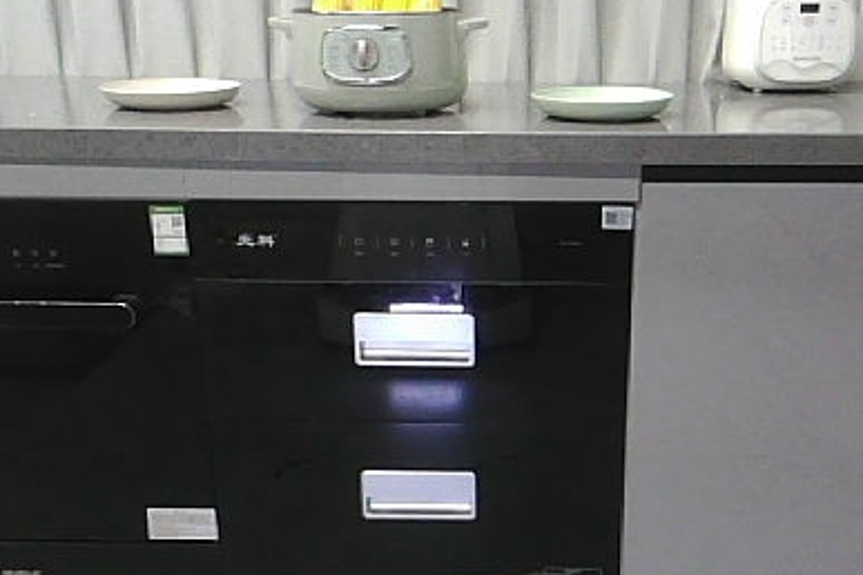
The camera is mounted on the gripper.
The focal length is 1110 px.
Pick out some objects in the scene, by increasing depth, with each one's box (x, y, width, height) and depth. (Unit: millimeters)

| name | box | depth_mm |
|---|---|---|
| silver cooking pot | [268, 9, 220, 105] | 1460 |
| white bowl | [98, 78, 143, 33] | 1538 |

